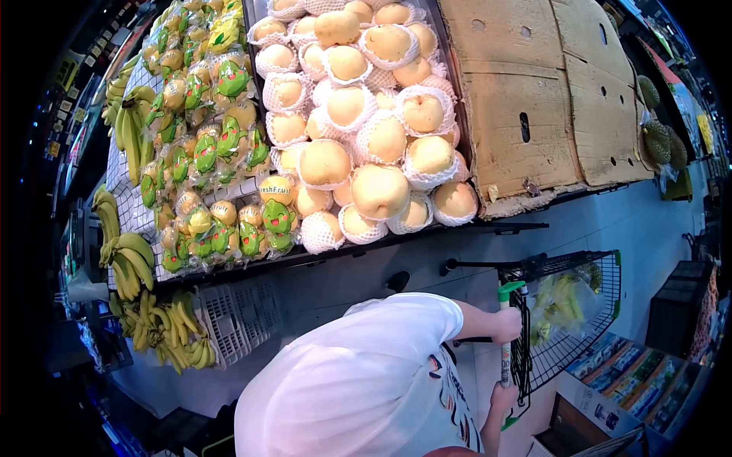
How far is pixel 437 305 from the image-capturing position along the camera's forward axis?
0.324 m

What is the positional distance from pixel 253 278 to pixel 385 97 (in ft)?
4.434

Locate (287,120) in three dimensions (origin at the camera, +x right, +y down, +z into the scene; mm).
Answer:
(-184, -220, 408)

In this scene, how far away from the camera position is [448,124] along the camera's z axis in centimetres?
40.4

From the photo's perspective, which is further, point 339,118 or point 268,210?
point 268,210

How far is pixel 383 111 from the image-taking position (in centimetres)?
37.4

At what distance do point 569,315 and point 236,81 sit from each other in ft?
4.619

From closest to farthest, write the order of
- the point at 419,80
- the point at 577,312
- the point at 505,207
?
1. the point at 419,80
2. the point at 505,207
3. the point at 577,312

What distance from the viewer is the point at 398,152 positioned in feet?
1.289

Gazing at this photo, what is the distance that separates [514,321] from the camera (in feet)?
1.594

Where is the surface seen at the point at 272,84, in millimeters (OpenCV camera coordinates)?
(-201, -275, 344)

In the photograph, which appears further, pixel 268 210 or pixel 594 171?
pixel 594 171

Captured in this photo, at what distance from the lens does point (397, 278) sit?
146.2 centimetres

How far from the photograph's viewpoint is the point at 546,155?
0.523m

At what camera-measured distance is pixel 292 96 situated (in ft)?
1.283

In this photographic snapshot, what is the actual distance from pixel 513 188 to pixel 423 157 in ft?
1.052

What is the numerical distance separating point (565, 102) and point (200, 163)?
0.982m

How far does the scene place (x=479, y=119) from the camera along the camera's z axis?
1.621 feet

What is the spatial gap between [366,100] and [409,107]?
7.6cm

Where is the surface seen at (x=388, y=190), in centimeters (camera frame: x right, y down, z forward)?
(1.4, -6.6, 38.2)

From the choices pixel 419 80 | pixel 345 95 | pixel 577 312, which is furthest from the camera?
pixel 577 312

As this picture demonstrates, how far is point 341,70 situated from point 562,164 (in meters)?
0.649

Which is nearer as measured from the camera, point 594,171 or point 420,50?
point 420,50
